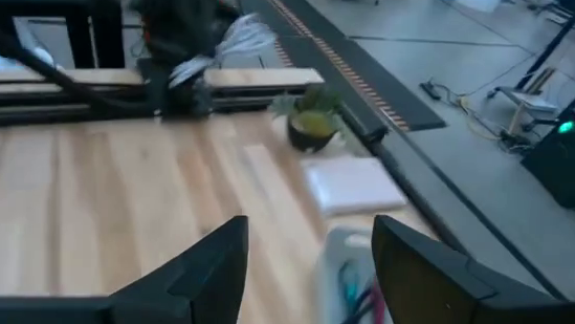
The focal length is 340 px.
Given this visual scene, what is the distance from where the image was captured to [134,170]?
21.78 inches

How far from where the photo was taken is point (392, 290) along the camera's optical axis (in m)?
0.093

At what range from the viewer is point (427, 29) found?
178.29 inches

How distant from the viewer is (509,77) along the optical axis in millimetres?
3894

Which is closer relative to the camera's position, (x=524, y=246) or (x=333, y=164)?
(x=333, y=164)

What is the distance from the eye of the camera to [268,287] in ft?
1.514

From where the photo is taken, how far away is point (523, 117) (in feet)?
10.222

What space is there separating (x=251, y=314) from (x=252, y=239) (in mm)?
115

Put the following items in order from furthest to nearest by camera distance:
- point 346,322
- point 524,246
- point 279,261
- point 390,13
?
point 390,13 → point 524,246 → point 279,261 → point 346,322

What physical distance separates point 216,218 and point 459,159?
7.733 feet

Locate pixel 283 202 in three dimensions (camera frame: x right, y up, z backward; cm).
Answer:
(-0.7, -7.1, -58.2)

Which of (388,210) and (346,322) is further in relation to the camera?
(388,210)

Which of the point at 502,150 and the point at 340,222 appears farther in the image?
the point at 502,150

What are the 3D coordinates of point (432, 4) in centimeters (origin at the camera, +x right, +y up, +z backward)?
(225.8, 245.5, -539.1)

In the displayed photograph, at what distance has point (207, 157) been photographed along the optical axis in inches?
24.29

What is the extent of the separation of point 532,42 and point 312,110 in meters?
5.603

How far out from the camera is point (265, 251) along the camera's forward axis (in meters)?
0.503

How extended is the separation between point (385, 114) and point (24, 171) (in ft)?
8.138

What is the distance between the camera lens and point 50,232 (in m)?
0.439

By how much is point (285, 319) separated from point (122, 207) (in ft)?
0.939

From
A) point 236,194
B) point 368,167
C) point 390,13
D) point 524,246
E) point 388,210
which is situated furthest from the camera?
point 390,13

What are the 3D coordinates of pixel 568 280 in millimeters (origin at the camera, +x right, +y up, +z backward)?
(1515, -640, -1827)

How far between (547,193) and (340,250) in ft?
8.554
